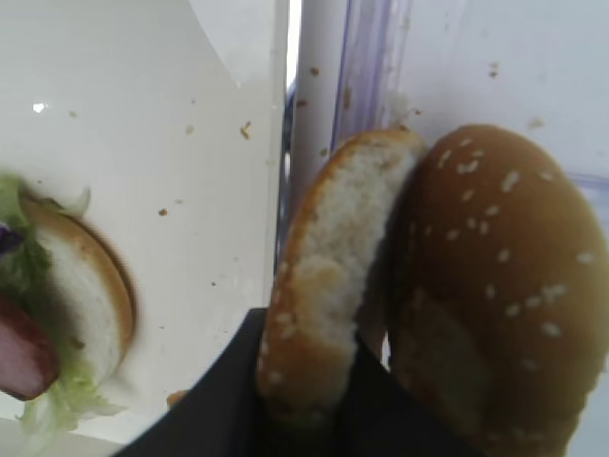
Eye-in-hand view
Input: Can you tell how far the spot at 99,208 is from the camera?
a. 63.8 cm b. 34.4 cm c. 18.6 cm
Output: c
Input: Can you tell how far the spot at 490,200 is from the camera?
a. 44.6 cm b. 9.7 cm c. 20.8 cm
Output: b
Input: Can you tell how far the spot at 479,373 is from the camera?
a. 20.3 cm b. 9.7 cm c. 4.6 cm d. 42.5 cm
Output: b
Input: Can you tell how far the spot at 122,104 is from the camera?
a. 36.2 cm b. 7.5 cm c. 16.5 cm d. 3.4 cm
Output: c
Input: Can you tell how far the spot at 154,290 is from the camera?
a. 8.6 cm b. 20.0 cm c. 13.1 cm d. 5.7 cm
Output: b
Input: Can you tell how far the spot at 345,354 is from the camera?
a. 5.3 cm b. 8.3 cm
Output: b
